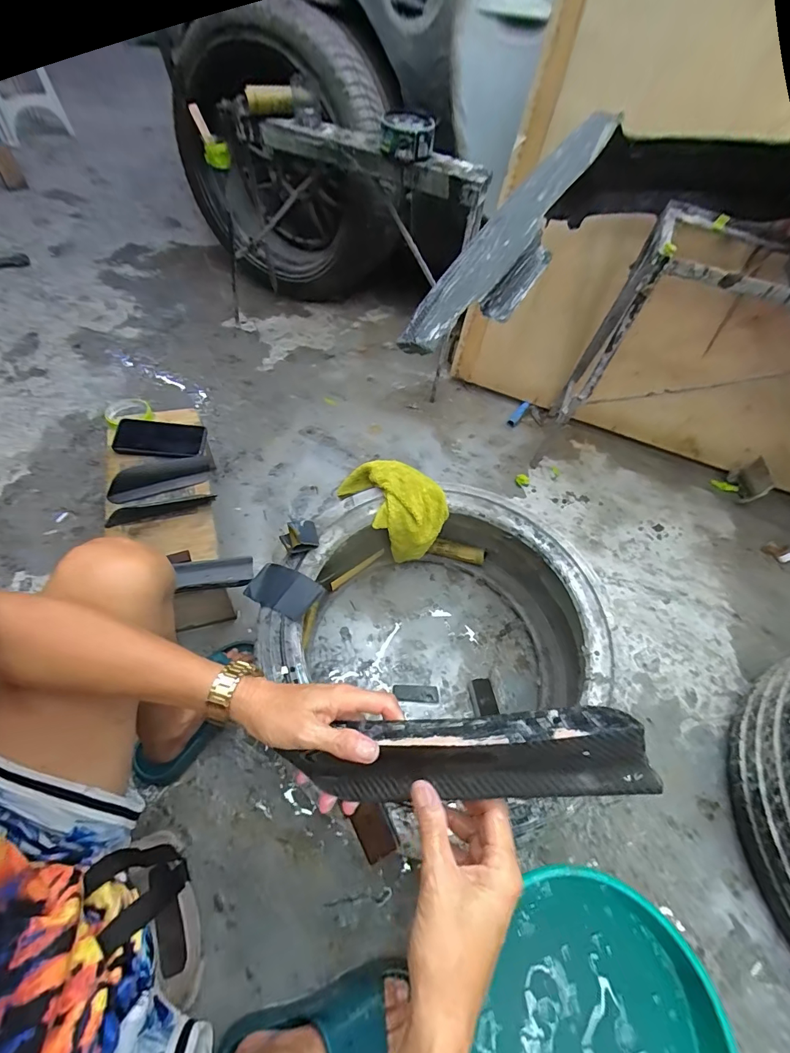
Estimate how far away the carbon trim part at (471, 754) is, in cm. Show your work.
Edges: (281, 756), (646, 742)
Physical span: about 27.5 cm
Span in the image = sqrt((646 - 281)^2 + (756 - 742)^2) = 365 px
Focal length: about 430 px
Distance from the camera = focal length * physical span / span in the image = 430 * 27.5 / 365 = 32.4 cm
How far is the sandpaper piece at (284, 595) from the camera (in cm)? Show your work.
Edges: (255, 576), (312, 606)
Physical span: about 10.2 cm
Span in the image = sqrt((312 - 255)^2 + (606 - 576)^2) = 64 px
Distance from the camera = focal length * physical span / span in the image = 430 * 10.2 / 64 = 68.5 cm
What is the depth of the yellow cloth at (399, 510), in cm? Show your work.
Edges: (357, 467), (429, 550)
Physical span: about 21.9 cm
Span in the image = sqrt((429 - 357)^2 + (550 - 467)^2) = 110 px
Distance from the camera = focal length * physical span / span in the image = 430 * 21.9 / 110 = 85.6 cm
